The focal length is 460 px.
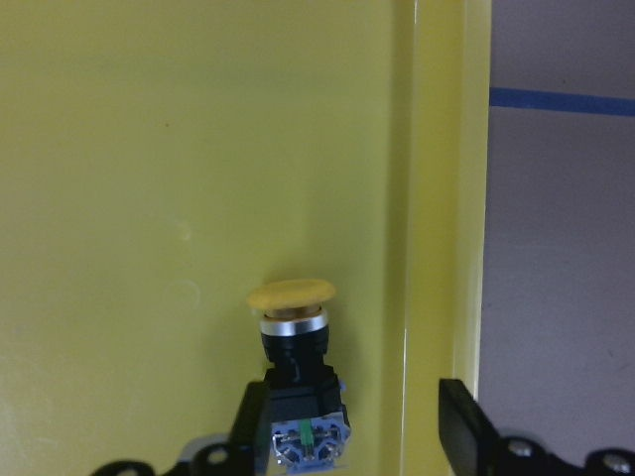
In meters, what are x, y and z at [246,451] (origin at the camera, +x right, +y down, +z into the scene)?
(-0.019, 0.054, 0.113)

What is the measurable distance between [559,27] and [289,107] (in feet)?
0.501

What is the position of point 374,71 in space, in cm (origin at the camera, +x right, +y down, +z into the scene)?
(2.4, -7.8, 22.0)

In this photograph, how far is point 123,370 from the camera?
201 mm

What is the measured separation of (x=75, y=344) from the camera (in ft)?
0.643

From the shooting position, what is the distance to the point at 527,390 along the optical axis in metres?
0.247

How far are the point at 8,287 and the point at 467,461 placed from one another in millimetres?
186

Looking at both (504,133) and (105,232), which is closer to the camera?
(105,232)

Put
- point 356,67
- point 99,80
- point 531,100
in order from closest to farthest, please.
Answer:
point 99,80 → point 356,67 → point 531,100

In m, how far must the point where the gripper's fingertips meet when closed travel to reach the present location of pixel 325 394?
0.032

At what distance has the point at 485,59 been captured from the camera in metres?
0.202

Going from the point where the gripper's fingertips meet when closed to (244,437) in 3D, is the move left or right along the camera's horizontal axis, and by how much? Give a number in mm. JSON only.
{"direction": "left", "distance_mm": 31}

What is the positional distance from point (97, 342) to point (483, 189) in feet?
0.596

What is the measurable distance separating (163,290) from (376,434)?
0.125m

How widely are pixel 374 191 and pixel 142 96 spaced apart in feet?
0.369

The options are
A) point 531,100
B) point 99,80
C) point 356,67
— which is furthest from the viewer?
point 531,100

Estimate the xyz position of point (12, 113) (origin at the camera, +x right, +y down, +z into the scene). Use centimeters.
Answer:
(-12.7, -5.0, 18.7)

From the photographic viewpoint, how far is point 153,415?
20.4 centimetres

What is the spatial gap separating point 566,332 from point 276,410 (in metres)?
0.166

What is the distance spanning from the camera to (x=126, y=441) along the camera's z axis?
0.202 metres

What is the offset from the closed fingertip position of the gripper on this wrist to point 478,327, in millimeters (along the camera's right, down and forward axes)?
(59, -18, 48)

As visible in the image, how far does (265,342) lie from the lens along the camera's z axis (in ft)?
0.619

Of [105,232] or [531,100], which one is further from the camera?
[531,100]

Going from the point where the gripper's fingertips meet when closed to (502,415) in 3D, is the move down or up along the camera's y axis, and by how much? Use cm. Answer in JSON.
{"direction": "down", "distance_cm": 3.6}

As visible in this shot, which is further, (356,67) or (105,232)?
(356,67)

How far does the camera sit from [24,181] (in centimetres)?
18.9

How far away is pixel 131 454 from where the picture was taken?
0.666 feet
